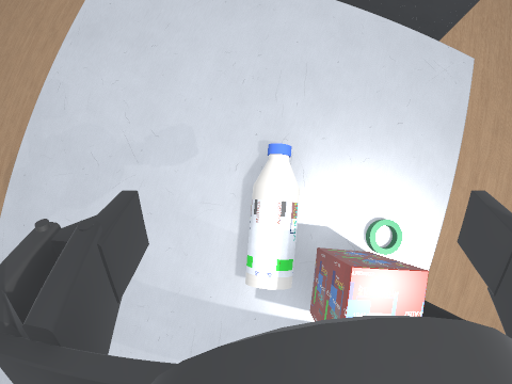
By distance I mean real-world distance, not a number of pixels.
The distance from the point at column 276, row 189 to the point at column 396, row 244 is 18.4 cm.
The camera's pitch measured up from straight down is 4 deg.
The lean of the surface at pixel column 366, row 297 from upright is 90 deg.
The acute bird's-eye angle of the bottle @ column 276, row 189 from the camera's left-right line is 85 deg.
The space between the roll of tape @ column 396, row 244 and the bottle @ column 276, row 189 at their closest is 10.0 cm.
